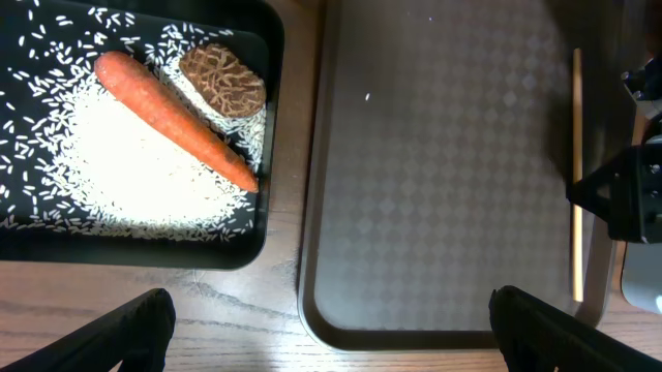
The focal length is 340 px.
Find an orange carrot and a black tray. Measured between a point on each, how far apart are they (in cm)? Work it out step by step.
Orange carrot: at (127, 79), depth ≈ 22.0 cm
Black tray: at (249, 17), depth ≈ 24.6 cm
Offset in the image plane ≈ 9.2 cm
Depth offset = 24.6 − 22.0 = 2.6 cm
Distance = √(offset in the image plane² + depth offset²) = √(9.2² + 2.6²) = 9.6 cm
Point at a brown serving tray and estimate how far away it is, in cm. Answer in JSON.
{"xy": [438, 211], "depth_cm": 29.8}
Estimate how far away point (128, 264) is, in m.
0.243
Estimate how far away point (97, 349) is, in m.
0.065
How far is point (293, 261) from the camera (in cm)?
27.8
